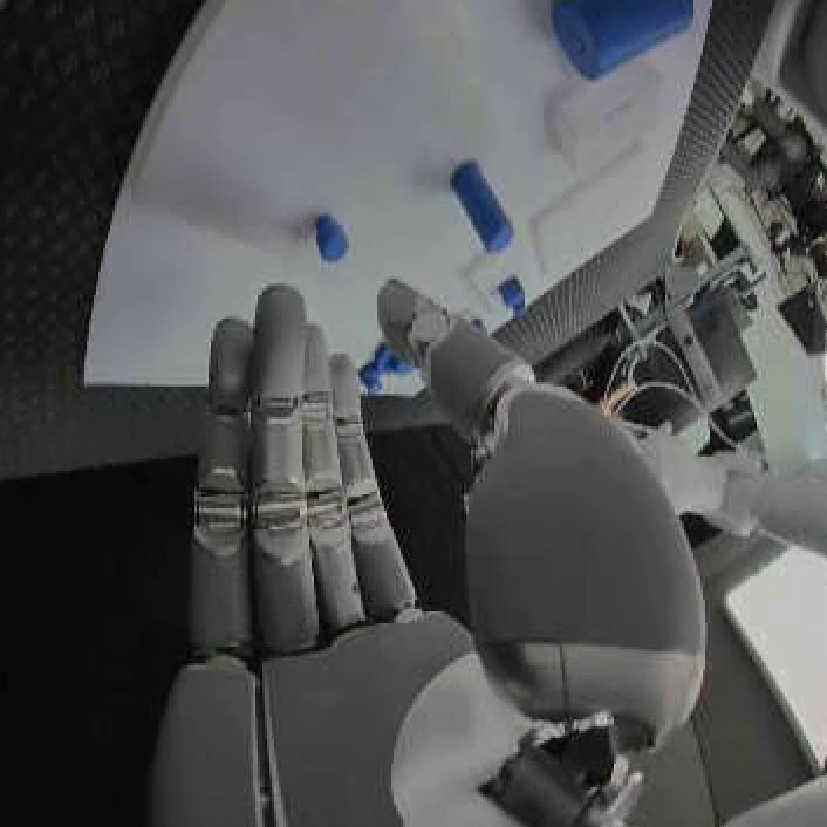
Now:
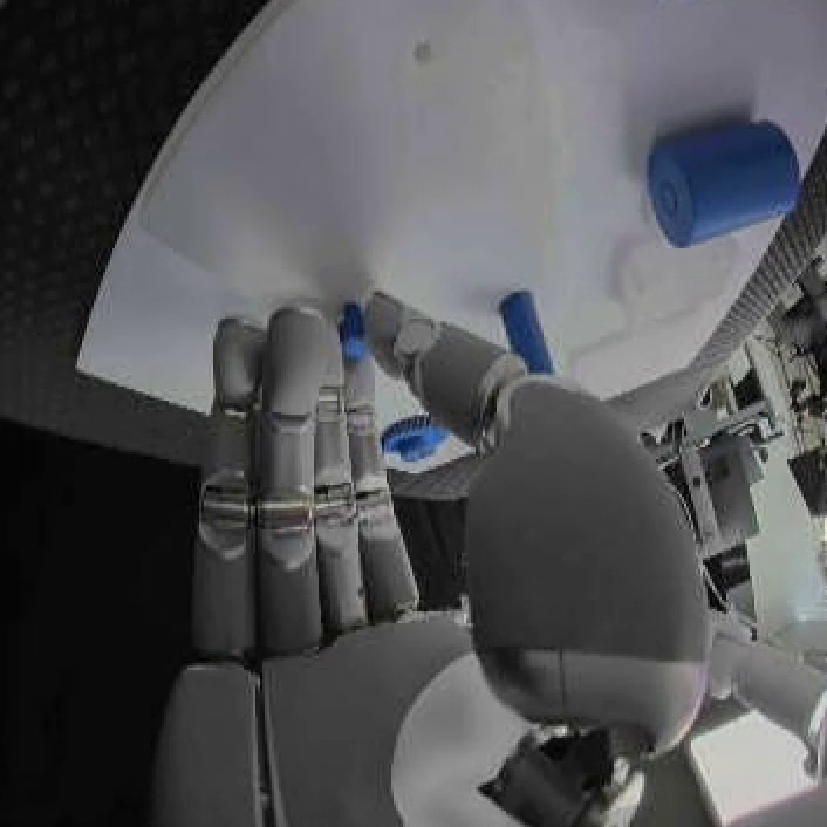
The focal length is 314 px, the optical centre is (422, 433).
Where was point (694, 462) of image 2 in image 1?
[683, 322]
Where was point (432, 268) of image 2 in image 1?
[385, 165]
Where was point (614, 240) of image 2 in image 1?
[541, 97]
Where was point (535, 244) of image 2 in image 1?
[470, 119]
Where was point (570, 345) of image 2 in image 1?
[528, 213]
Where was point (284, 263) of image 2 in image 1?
[260, 197]
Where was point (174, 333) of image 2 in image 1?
[170, 304]
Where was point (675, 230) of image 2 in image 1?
[587, 66]
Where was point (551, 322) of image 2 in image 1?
[504, 190]
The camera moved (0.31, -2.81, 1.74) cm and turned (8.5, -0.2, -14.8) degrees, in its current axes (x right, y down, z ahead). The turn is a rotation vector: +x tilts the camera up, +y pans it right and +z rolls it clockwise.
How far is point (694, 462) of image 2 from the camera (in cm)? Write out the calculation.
In image 1: (683, 322)
Lens distortion: too large to triangulate
Estimated depth ≈ 94.4 cm
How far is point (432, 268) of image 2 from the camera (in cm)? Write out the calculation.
In image 1: (385, 165)
Lens distortion: too large to triangulate
Estimated depth ≈ 12.5 cm
